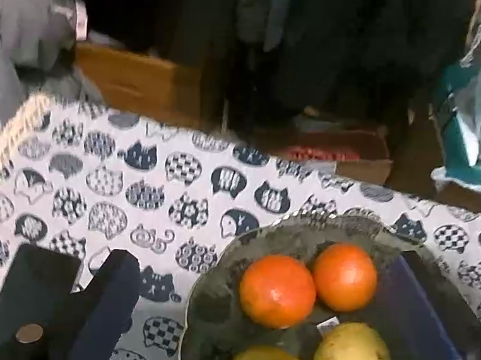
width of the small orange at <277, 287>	6.4 cm.
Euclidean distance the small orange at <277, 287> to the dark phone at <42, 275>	22.4 cm.
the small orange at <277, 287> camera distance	30.2 cm.
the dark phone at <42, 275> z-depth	31.6 cm.
